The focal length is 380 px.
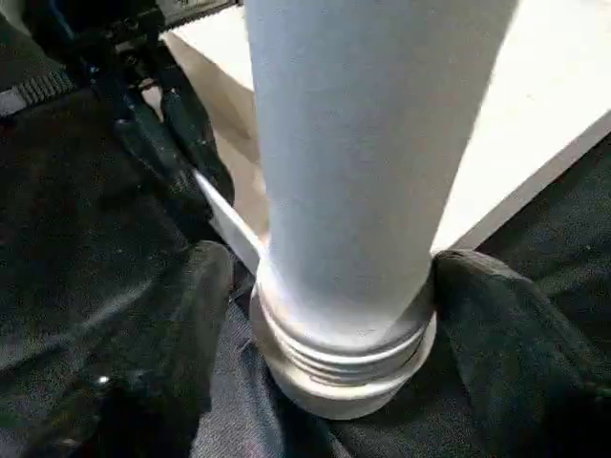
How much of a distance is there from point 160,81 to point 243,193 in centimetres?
6.9

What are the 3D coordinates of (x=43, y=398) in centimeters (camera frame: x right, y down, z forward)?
(-9.8, 6.3, 14.0)

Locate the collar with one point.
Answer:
(338, 357)

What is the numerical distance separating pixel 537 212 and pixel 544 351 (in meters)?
0.164

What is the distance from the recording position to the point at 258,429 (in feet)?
0.447

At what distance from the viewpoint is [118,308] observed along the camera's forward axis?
16.2 centimetres

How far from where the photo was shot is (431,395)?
0.143 metres

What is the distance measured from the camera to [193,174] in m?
0.173

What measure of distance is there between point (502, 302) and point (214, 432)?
0.111m

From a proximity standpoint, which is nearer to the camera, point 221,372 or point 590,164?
point 221,372

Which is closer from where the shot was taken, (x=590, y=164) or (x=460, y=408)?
(x=460, y=408)

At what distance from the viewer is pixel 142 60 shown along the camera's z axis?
18.2cm

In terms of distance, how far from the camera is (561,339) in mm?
65

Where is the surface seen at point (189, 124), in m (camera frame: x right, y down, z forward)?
(-0.055, -0.050, 0.178)

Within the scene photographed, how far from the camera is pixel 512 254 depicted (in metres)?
0.185

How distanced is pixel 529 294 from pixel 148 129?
0.522ft

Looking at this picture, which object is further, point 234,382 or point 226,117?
point 226,117

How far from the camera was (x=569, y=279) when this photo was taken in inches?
6.93
